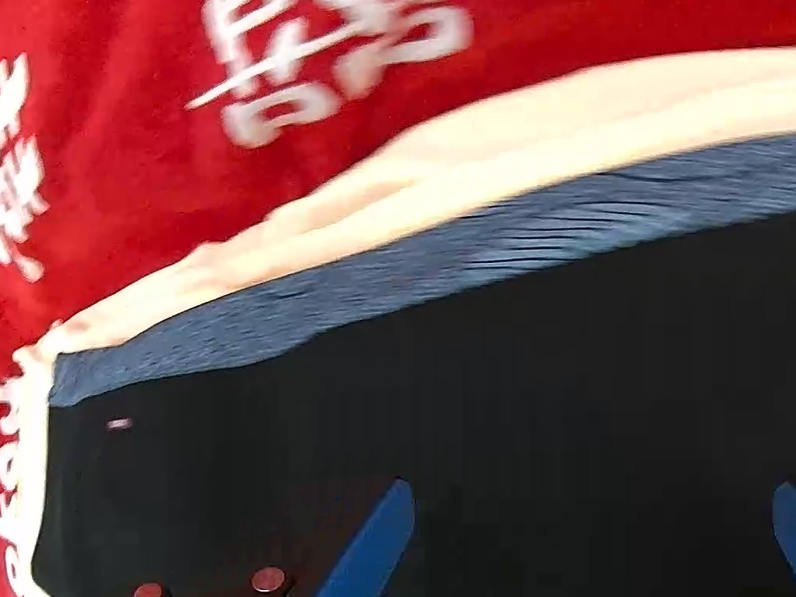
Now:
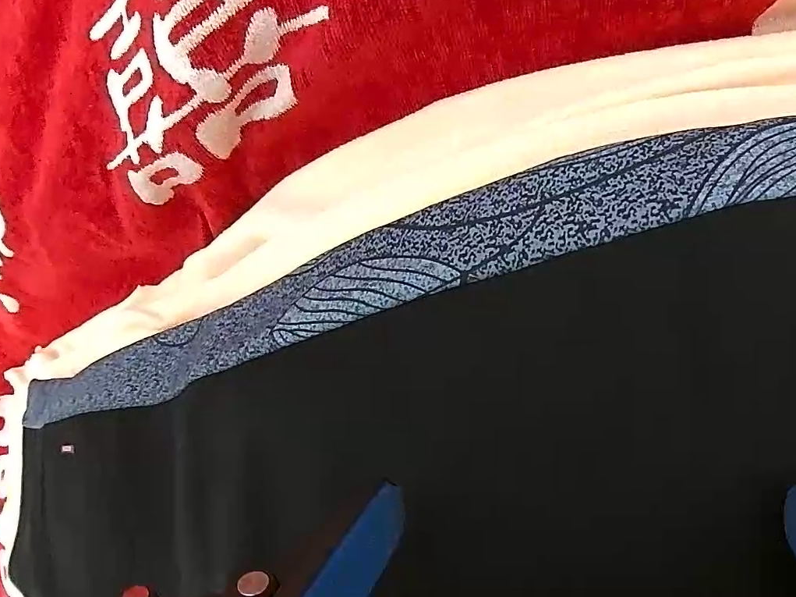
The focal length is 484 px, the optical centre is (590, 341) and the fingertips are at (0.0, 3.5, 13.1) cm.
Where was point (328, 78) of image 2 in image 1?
[505, 28]
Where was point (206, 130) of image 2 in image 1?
[355, 63]
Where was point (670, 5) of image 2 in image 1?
out of view
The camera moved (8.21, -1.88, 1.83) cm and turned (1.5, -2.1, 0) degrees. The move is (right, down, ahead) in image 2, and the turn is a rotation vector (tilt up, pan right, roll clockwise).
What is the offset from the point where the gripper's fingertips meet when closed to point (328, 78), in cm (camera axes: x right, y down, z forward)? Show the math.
In image 1: (505, 28)
Lens distortion: too large to triangulate
Depth ~ 16.4 cm
Right of the camera ~ -11.3 cm
Down from the camera ~ -11.4 cm
Offset = (right, down, depth) - fingertips = (-11.3, -11.4, 16.4) - (0.0, 3.5, 13.1) = (-11.3, -14.9, 3.3) cm
Between the fingers? no
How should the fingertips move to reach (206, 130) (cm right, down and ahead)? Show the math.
In image 1: (355, 63)
Lens distortion: too large to triangulate
Depth ~ 16.2 cm
Right of the camera ~ -18.7 cm
Down from the camera ~ -10.2 cm
Offset = (right, down, depth) - fingertips = (-18.7, -10.2, 16.2) - (0.0, 3.5, 13.1) = (-18.7, -13.7, 3.1) cm
Between the fingers? no
